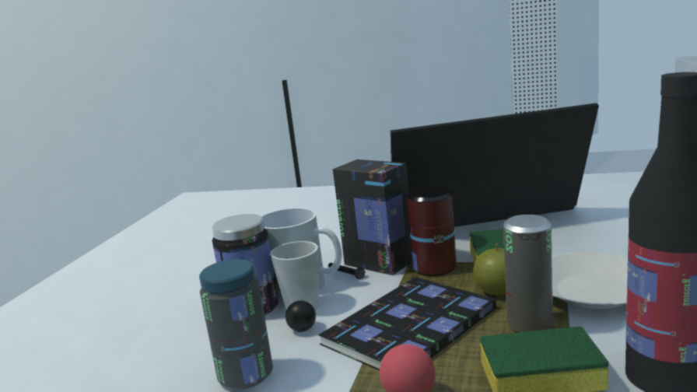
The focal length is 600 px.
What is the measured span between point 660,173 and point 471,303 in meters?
0.307

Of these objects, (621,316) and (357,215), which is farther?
(357,215)

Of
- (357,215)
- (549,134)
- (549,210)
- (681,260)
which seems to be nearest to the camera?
(681,260)

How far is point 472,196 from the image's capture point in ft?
3.394

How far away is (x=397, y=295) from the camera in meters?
0.808

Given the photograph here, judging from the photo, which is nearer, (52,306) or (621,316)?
(621,316)

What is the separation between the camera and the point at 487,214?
41.94 inches

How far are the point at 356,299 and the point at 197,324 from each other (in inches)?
8.78

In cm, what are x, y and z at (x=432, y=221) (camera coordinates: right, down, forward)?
(12.1, 3.6, 85.6)

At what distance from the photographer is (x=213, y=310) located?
2.077 feet

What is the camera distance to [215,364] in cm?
66.3

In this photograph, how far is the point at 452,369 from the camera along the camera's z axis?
2.150 feet

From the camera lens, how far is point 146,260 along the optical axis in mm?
1087

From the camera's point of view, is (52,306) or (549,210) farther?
(549,210)

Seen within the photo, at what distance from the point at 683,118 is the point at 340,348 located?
43.4 cm

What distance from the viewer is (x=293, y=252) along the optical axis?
84.2cm

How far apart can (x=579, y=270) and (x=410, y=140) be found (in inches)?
12.38

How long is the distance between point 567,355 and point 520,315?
101 millimetres

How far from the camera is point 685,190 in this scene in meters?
0.516

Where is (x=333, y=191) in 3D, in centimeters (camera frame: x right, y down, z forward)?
(-3.5, -1.0, 137.8)

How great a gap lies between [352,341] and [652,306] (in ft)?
1.065

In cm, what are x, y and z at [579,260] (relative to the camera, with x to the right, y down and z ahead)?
(32.7, 9.1, 84.4)

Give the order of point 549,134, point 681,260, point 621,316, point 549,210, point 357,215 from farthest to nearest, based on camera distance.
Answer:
point 549,210, point 549,134, point 357,215, point 621,316, point 681,260
